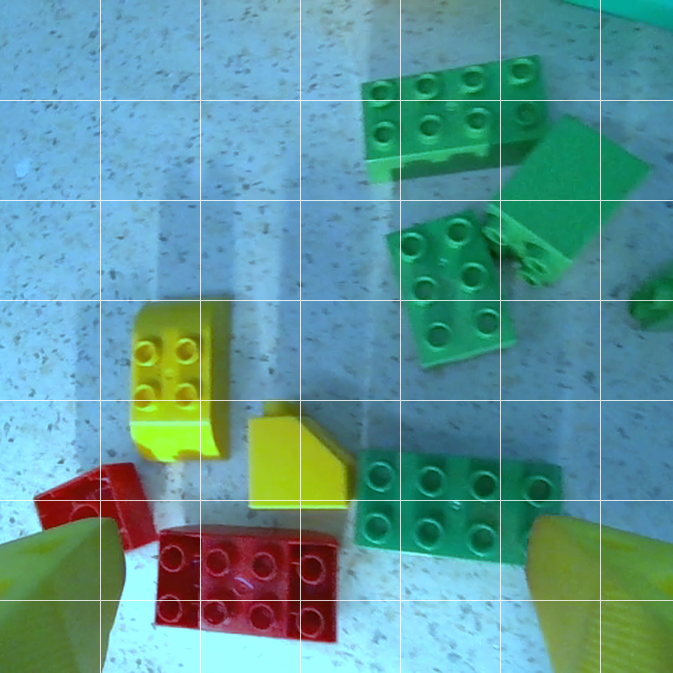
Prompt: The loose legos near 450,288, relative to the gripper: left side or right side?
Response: Right.

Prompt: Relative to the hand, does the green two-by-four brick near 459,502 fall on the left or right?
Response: Right.

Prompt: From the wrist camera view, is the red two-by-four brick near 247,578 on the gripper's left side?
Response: Yep.

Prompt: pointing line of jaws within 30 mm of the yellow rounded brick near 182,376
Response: Nope.

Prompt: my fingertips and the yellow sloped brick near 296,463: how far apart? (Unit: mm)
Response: Roughly 80 mm.

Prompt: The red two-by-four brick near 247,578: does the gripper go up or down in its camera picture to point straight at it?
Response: Down.

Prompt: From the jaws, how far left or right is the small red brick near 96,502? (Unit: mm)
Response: 80 mm left.

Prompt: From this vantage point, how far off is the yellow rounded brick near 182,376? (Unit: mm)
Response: Roughly 198 mm.

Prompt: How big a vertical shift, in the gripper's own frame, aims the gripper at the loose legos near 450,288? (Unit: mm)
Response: 7 mm up.

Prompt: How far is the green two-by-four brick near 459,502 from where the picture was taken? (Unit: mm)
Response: Roughly 172 mm.

